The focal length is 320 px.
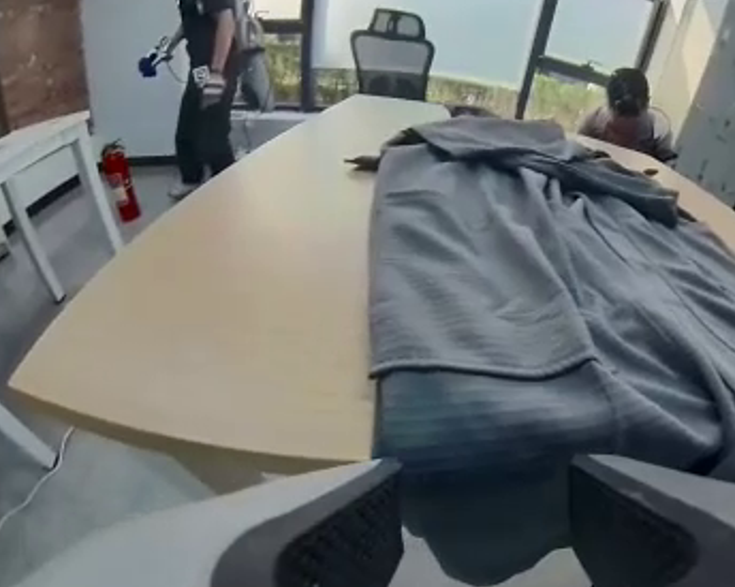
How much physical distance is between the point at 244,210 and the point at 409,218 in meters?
0.148

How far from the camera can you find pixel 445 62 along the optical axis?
2.073 m

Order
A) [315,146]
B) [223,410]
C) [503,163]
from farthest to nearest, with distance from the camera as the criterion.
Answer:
[315,146], [503,163], [223,410]

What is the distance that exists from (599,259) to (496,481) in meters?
0.198

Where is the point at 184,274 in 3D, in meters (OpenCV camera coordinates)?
(-0.123, -0.013, 0.219)

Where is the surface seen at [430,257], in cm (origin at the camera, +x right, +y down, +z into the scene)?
(3.9, -2.4, 20.4)

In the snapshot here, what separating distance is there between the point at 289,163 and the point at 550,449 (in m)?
0.388

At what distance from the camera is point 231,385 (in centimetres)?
15.1

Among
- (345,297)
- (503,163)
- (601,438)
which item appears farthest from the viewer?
(503,163)

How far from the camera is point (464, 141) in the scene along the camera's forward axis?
0.392 meters

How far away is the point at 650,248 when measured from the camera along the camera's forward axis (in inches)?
9.23

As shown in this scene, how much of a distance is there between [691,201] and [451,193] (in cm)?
57.8

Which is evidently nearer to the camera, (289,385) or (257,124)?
(289,385)

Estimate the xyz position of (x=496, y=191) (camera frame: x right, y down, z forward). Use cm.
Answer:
(12.5, -10.6, 29.8)

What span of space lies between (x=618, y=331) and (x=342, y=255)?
0.627ft

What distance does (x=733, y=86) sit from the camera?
3.078 feet

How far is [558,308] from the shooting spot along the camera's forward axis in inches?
6.13

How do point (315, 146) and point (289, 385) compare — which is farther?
point (315, 146)

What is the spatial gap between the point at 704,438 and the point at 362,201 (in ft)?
1.021

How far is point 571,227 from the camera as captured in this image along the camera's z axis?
0.797 ft

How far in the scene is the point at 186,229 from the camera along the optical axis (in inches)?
10.43

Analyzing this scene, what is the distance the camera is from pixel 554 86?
192.3 cm
